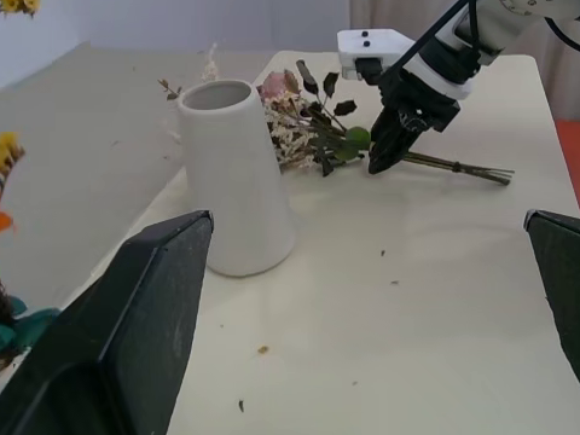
Q: Check whether the distance from the camera to the surface at (482, 52) is below 10 cm.
A: No
Q: Judging by depth only, is the surface at (161, 422) nearer to the viewer than the surface at (313, 289)?
A: Yes
Q: Work out which of the surface at (527, 81) and the surface at (365, 68) is closer to the camera.
A: The surface at (365, 68)
